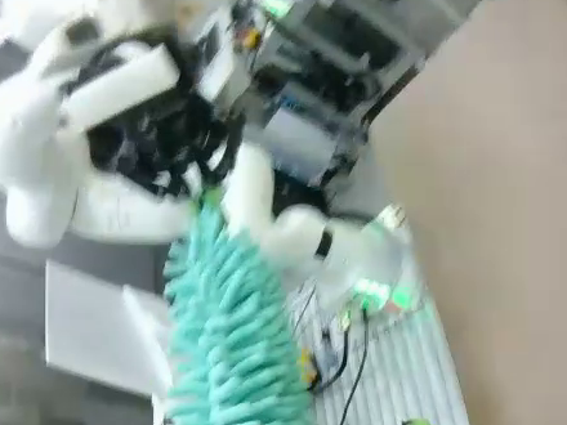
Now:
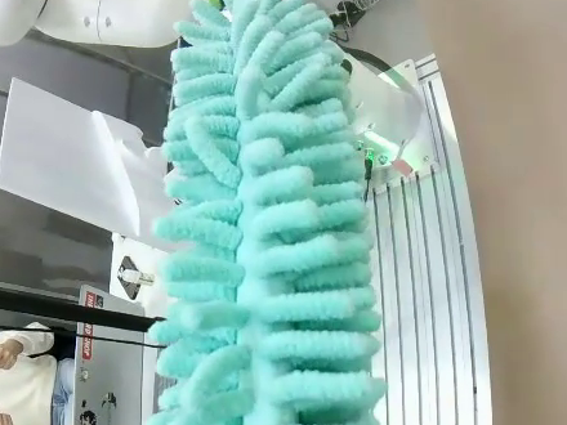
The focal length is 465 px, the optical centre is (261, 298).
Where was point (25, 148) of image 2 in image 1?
[67, 327]
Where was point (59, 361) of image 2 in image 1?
out of view
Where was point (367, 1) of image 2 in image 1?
[356, 149]
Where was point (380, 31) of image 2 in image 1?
[373, 173]
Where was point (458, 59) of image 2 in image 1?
[418, 205]
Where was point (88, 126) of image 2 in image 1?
[119, 303]
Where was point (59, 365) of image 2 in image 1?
out of view
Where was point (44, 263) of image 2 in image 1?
out of view
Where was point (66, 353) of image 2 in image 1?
out of view
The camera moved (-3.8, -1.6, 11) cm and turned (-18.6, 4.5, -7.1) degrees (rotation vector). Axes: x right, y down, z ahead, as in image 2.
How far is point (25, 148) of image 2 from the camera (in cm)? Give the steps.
Same point in image 1: (67, 327)
Lens distortion: too large to triangulate
Depth by eye ≈ 67.4 cm
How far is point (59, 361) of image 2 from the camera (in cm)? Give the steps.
Same point in image 1: out of view, so can't triangulate
Depth by eye ≈ 167.8 cm
